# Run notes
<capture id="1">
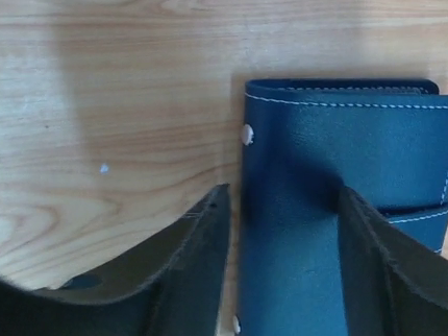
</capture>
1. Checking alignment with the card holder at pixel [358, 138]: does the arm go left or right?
right
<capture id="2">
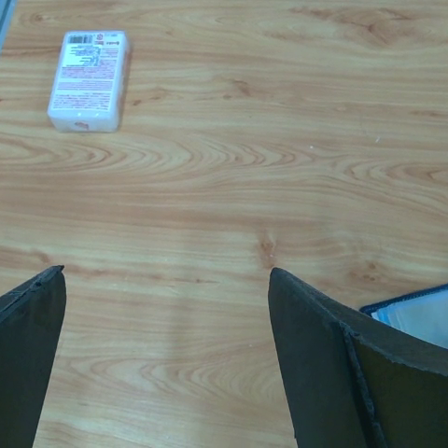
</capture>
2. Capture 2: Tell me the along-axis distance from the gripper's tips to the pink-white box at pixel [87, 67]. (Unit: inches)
roughly 12.4 in
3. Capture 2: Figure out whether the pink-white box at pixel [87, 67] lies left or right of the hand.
left
